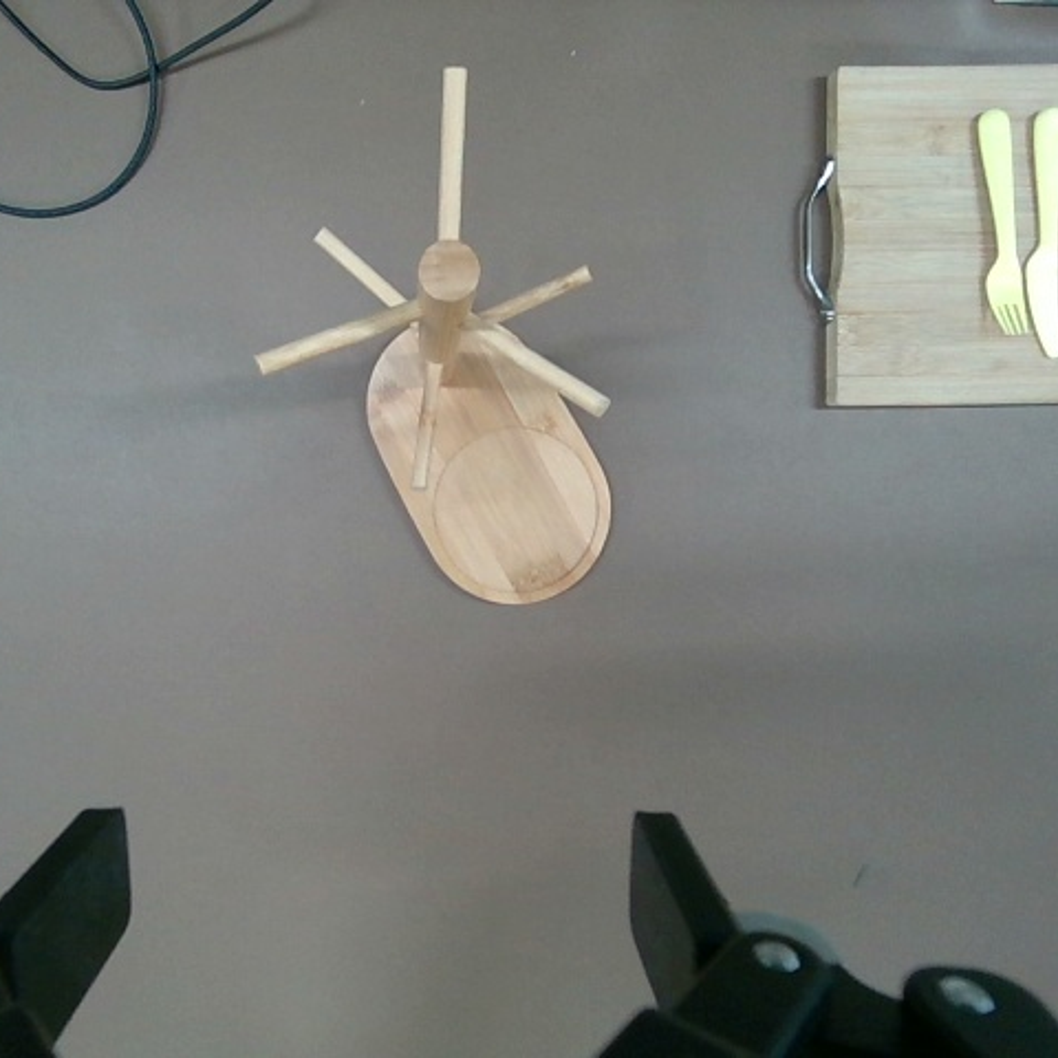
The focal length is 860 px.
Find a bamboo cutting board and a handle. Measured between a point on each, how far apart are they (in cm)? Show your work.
Bamboo cutting board: at (913, 336), depth ~ 61.2 cm
Handle: at (995, 131), depth ~ 59.7 cm
Gap across the image ~ 15.0 cm
Depth gap = 61.2 - 59.7 = 1.5 cm
Distance = sqrt(gap across the image**2 + depth gap**2) = sqrt(15.0**2 + 1.5**2) = 15.1 cm
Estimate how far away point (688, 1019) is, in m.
0.09
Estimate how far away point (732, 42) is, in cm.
61.2
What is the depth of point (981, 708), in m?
0.65
